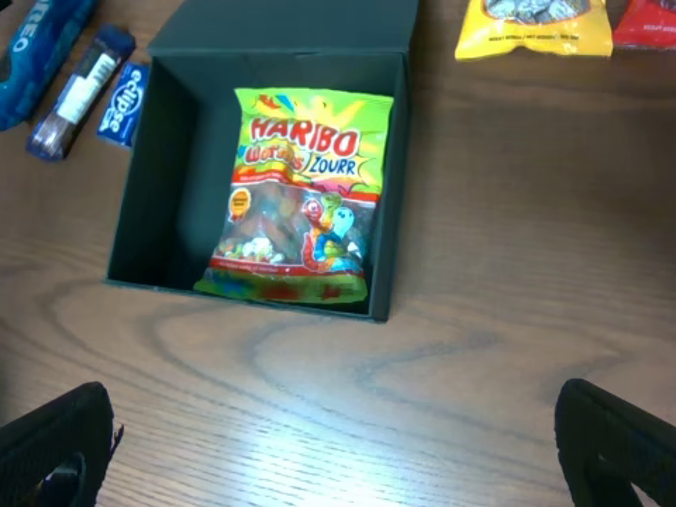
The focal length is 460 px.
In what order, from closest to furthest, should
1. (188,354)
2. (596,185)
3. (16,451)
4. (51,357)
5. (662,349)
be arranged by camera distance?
(16,451) → (662,349) → (596,185) → (188,354) → (51,357)

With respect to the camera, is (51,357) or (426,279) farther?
(51,357)

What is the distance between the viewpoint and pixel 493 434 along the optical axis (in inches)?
13.02

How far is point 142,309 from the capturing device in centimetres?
40.2

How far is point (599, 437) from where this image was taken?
0.080 m

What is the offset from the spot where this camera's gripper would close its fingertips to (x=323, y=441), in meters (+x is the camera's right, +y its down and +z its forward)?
(-0.009, 0.111, 0.259)

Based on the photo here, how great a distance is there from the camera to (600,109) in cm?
35.2

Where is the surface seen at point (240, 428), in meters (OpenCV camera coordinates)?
(-0.079, 0.142, 0.368)

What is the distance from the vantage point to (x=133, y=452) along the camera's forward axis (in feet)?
1.256

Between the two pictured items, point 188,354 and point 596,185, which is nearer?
point 596,185

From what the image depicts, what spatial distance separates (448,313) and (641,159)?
0.182m

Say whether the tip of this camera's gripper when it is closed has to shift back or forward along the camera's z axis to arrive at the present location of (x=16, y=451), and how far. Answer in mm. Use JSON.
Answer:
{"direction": "back", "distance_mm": 27}

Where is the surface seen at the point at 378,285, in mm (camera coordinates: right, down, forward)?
(26, 21, 298)

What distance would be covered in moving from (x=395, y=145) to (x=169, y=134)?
0.195m

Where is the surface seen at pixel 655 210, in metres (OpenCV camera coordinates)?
(0.229, -0.031, 0.333)

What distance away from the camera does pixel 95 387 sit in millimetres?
90

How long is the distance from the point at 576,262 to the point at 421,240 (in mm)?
113

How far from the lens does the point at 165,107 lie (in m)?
0.371

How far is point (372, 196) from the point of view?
361 mm

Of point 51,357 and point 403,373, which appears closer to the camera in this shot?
point 403,373

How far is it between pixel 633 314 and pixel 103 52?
1.650ft

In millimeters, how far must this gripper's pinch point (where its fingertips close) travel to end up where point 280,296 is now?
260

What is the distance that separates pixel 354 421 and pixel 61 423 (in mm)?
297

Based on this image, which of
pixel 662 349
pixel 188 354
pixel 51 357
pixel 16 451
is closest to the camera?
pixel 16 451

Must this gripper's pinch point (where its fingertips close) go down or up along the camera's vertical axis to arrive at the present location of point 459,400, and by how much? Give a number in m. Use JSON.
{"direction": "down", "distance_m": 0.074}

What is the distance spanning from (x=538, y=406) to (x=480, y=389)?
0.040 meters

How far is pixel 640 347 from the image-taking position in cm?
32.1
